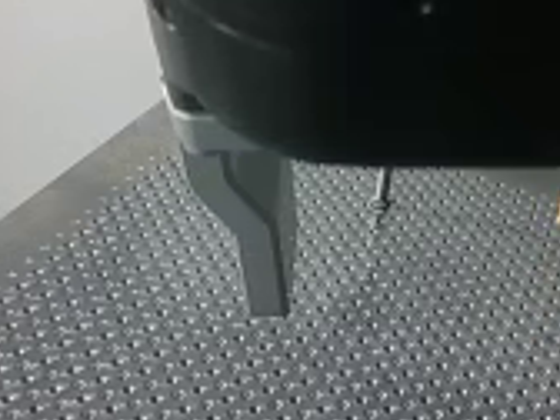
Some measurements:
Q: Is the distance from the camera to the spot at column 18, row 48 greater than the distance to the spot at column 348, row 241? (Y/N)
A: Y
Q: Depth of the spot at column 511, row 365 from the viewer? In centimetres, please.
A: 72
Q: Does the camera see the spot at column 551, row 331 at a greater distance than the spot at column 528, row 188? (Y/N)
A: N
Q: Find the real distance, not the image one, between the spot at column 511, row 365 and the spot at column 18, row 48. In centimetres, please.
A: 128
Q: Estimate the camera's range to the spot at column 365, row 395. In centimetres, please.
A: 68
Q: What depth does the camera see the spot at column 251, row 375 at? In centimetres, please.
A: 69
